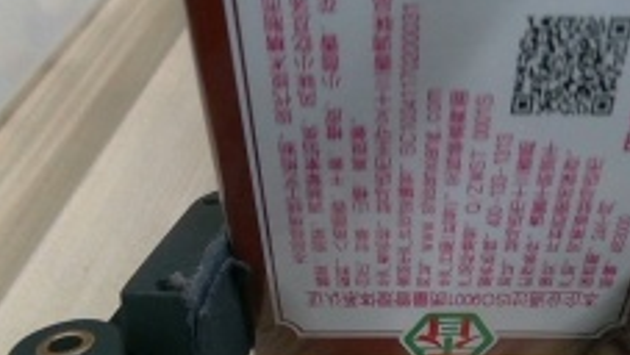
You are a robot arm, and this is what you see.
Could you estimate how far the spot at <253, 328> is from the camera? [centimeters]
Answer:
8.6 centimeters
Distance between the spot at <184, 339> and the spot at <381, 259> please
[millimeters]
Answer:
26 millimeters
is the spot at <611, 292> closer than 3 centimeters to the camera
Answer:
No
